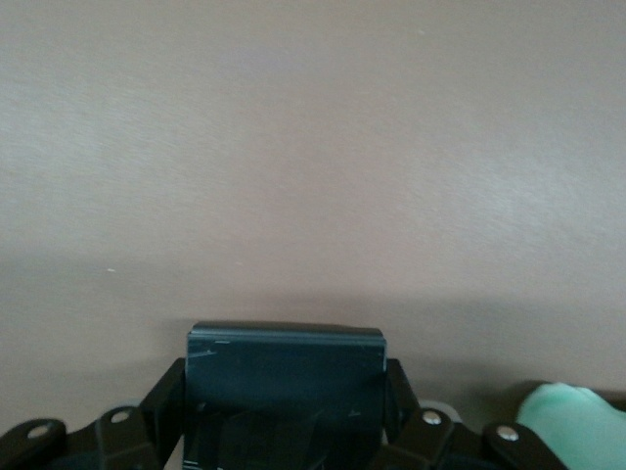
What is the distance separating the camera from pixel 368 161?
0.537ft

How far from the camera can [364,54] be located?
16.4 cm

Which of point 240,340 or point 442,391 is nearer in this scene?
point 240,340

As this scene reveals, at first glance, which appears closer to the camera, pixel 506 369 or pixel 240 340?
pixel 240 340

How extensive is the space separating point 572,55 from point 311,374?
0.599ft

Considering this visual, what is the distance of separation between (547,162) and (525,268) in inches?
1.95

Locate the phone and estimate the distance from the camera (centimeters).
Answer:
(286, 376), 14.2 centimeters

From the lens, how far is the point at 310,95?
16.2cm

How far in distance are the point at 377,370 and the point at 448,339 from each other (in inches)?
1.70

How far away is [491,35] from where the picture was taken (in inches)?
6.64

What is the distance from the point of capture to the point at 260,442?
141 millimetres

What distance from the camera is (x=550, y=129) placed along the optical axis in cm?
17.1

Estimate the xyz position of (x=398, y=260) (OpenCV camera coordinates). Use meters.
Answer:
(0.036, 0.011, 0.165)

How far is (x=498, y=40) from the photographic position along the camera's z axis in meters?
0.169

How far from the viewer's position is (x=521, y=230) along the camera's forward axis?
169 millimetres

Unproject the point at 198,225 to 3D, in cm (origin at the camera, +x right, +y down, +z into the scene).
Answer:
(-4.9, -0.5, 15.8)

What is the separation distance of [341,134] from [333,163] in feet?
0.042
